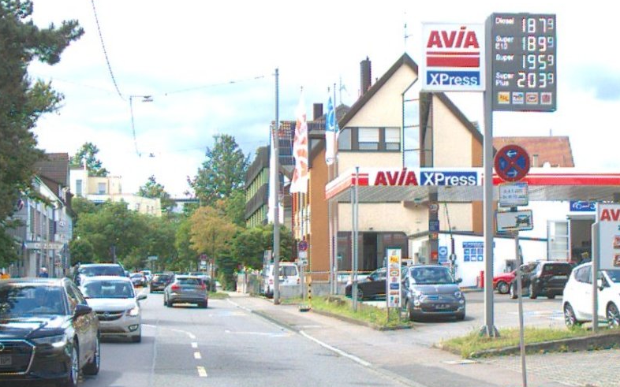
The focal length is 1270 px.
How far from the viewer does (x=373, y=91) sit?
74939mm

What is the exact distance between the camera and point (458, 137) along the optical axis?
75.6m

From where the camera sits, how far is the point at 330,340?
30.9 metres

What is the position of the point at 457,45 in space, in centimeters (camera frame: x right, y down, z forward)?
(295, -283, 2591)

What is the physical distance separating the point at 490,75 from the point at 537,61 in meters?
1.01

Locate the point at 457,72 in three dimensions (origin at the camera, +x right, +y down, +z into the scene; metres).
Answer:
(2.97, -2.32, 25.85)

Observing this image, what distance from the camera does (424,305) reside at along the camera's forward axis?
35471mm

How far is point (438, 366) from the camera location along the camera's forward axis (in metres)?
22.1

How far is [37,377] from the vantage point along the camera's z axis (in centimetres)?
1649

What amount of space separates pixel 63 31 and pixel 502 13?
9887 millimetres

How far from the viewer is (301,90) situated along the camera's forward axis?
62.9 metres

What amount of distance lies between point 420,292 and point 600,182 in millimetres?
12786

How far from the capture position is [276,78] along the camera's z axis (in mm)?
63313

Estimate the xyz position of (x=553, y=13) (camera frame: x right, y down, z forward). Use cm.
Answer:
(492, -348, 2615)

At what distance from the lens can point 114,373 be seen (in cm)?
1930
